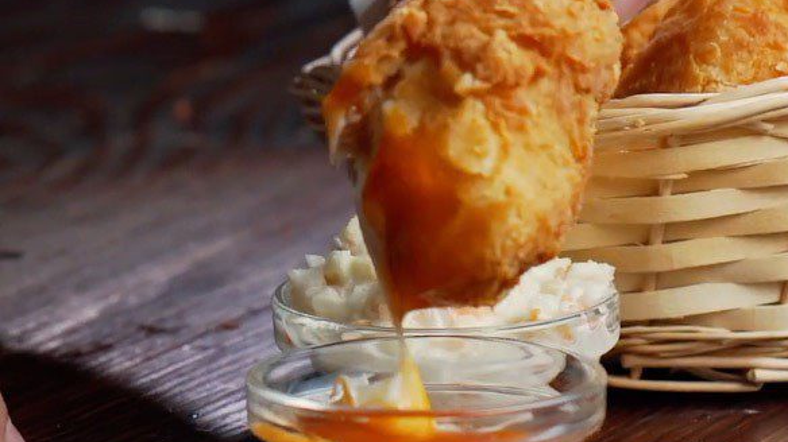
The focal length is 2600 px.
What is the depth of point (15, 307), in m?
0.81
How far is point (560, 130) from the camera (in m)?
0.60
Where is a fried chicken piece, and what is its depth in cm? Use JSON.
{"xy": [486, 96], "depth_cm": 58.4}
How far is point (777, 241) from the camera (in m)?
0.72
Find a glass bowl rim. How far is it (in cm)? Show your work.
Location: (359, 413)
Edges: (248, 383), (605, 380)
Size in the image = sqrt((605 - 248)^2 + (383 - 380)^2) = 357 px
True size: about 8.5 cm
Distance = focal length * true size / size in the image = 2600 * 8.5 / 357 = 61.9 cm
